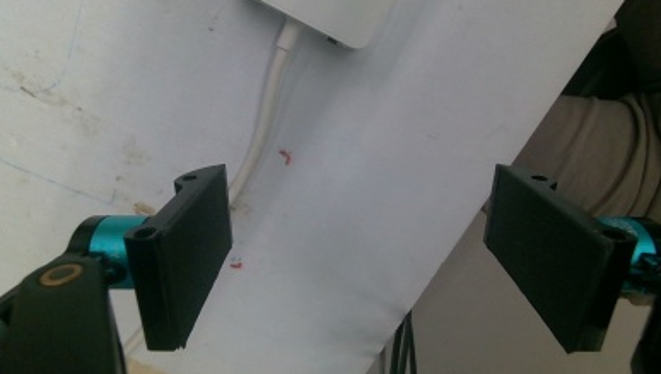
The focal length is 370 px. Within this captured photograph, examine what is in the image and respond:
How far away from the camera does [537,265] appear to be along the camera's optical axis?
89 mm

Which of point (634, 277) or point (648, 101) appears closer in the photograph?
point (634, 277)

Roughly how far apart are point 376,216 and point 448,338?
3.268ft

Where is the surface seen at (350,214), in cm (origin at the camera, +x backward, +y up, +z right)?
(-27.4, -2.0, 1.5)

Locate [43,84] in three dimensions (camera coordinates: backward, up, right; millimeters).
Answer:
(-238, 67, -188)

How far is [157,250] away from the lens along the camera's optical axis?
7.0 cm

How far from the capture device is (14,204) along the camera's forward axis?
26.7cm

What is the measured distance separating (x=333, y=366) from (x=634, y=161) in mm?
370

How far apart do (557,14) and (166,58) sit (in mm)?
247

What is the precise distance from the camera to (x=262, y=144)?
25.2cm

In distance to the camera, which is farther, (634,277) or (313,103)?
(313,103)

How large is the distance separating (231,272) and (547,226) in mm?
249

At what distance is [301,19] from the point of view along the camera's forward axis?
20.0 centimetres

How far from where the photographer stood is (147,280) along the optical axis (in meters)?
0.072

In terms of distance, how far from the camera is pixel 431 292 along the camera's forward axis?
1.050 m

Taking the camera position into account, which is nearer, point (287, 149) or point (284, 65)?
point (284, 65)

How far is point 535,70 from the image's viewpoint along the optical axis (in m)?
0.241

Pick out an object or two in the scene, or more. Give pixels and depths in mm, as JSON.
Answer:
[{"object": "white sheet", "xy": [374, 151], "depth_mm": 258}, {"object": "white power strip", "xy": [323, 7], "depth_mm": 198}]
